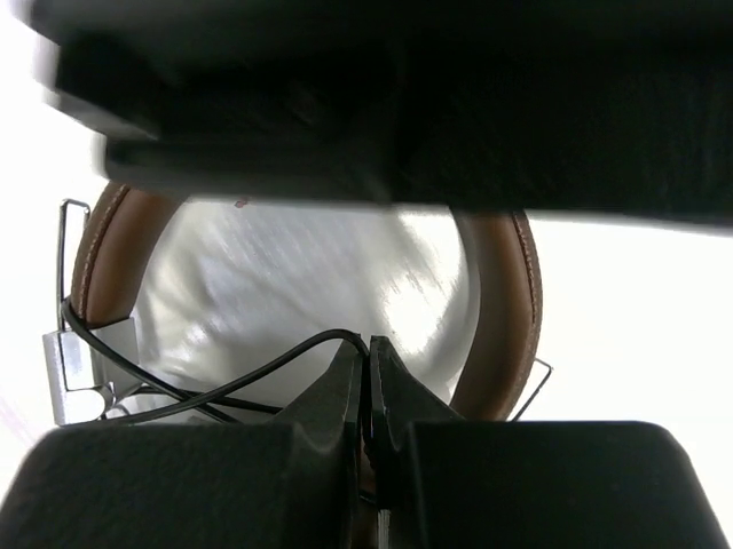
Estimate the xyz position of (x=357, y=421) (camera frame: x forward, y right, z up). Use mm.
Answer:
(83, -3, -26)

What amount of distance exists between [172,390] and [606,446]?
0.154 meters

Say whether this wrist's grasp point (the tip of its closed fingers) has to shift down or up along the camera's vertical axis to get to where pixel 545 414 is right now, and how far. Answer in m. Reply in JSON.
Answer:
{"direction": "down", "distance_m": 0.035}

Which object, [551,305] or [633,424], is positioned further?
[551,305]

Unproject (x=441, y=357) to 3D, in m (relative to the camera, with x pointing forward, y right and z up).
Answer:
(0.179, 0.026, -0.031)

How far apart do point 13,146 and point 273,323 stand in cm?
10.5

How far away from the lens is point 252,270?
165 mm

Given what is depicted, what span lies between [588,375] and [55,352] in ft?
0.636

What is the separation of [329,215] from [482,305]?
64 mm

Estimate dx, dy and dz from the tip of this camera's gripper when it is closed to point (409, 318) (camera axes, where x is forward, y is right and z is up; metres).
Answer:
(0.025, 0.016, 0.007)

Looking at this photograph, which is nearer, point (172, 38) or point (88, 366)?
point (172, 38)

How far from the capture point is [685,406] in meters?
0.194

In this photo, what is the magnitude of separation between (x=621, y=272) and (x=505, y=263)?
0.197ft

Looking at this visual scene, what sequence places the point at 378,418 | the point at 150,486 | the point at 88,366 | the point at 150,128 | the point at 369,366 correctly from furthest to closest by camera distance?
the point at 88,366 > the point at 369,366 > the point at 378,418 > the point at 150,128 > the point at 150,486

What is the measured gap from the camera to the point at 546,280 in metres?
0.176

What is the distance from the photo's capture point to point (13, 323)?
16.2 cm

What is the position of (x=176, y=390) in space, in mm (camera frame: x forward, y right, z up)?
(158, -70, -39)

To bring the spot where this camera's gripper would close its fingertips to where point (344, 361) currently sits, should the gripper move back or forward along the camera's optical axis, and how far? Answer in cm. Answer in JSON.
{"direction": "back", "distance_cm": 3.3}

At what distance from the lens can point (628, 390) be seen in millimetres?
189

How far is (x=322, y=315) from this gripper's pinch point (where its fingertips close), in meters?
0.029

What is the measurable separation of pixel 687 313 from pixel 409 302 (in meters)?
0.116

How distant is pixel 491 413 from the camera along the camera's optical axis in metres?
0.152

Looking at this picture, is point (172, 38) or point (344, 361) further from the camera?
point (344, 361)

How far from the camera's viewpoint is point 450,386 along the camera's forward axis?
7.17 inches

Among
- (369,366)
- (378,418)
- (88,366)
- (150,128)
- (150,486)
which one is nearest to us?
(150,486)

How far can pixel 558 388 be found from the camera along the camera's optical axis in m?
0.186

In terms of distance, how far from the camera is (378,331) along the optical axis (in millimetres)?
174
